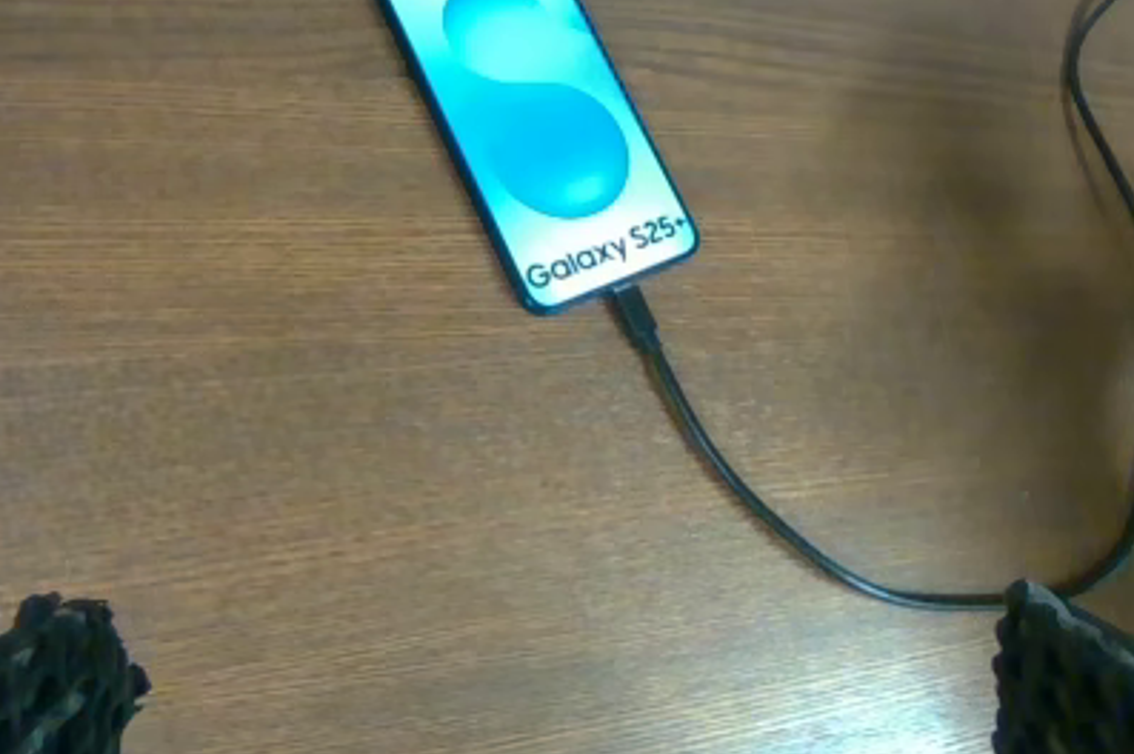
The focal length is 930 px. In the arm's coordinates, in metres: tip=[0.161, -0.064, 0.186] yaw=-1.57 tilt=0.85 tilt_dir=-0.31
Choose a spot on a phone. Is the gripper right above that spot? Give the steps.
Phone: pixel (584, 215)
Going straight down, the gripper lands at: (340, 648)
Error right in the picture ≈ 0.071 m
Error up in the picture ≈ 0.148 m
Picture right, in the arm's axes = (cos(yaw), sin(yaw)) = (cos(-1.57), sin(-1.57)) = (0.001, -1.000)
Picture up, in the arm's axes = (-sin(yaw), cos(yaw)) = (1.000, 0.001)
Move = error right × picture right + error up × picture up = 0.071 × (0.001, -1.000) + 0.148 × (1.000, 0.001) = (0.148, -0.071) m
New position = tip + move = (0.161, -0.064) + (0.148, -0.071) = (0.309, -0.135) m
Distance to move = √(0.148² + (-0.071)²) = 0.164 m
Lined up (within 0.02 m)? 0.164 ≥ 0.02, so no
